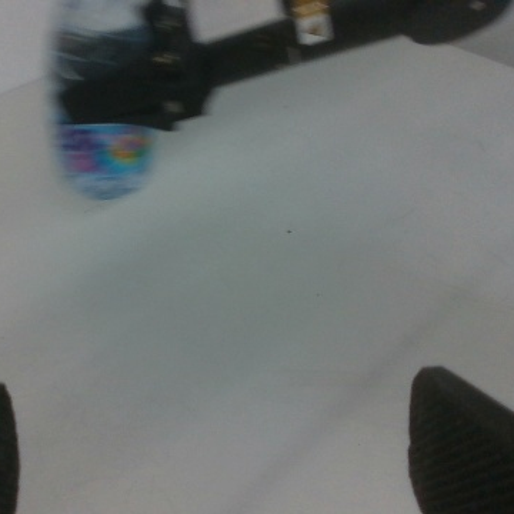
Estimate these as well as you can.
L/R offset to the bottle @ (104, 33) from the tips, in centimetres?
5.4 centimetres left
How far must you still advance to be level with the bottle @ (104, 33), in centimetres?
approx. 27.2 centimetres
